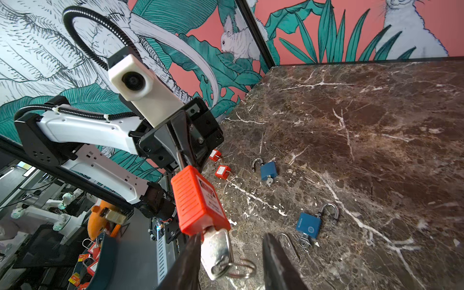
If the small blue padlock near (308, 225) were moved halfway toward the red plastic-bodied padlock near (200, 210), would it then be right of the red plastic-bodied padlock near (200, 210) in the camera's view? yes
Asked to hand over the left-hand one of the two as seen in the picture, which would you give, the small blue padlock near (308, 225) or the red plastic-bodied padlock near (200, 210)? the red plastic-bodied padlock
